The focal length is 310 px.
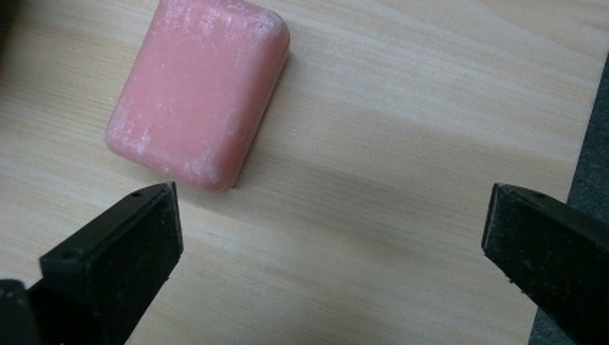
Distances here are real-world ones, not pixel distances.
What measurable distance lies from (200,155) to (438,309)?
0.386 feet

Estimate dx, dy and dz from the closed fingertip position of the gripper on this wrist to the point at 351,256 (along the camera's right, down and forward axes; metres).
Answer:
(0.012, 0.031, 0.026)

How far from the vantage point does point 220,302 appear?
0.468 feet

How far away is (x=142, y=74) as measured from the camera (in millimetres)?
120

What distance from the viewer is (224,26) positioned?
118mm

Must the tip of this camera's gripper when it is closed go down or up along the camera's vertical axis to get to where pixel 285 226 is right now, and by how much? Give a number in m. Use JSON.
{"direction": "down", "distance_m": 0.018}

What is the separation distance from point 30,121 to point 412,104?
18.9cm

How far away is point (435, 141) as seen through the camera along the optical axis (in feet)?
0.451

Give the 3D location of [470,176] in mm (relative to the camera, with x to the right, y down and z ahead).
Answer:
(72, 2, 135)

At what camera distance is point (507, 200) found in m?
0.080

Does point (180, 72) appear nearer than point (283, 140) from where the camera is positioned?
Yes

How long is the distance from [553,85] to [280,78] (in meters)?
0.120

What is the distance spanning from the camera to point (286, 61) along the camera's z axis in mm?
146

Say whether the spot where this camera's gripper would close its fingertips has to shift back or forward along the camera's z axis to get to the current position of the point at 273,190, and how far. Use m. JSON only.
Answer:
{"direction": "forward", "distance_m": 0.031}

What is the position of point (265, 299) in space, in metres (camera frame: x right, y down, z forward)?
(-0.018, 0.058, 0.141)

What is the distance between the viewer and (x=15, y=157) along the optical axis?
15.7 cm

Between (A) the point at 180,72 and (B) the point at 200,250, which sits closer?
(A) the point at 180,72

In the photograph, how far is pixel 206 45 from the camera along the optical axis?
118 mm

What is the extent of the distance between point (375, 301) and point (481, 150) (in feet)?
0.264

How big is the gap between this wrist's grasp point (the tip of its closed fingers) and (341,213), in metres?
0.031

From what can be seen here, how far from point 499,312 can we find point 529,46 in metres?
0.116

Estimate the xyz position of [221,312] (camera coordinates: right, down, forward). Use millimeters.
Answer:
(-38, 64, 142)

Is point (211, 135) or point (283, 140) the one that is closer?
point (211, 135)

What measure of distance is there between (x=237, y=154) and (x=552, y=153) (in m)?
0.133

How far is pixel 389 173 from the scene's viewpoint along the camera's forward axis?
139 millimetres
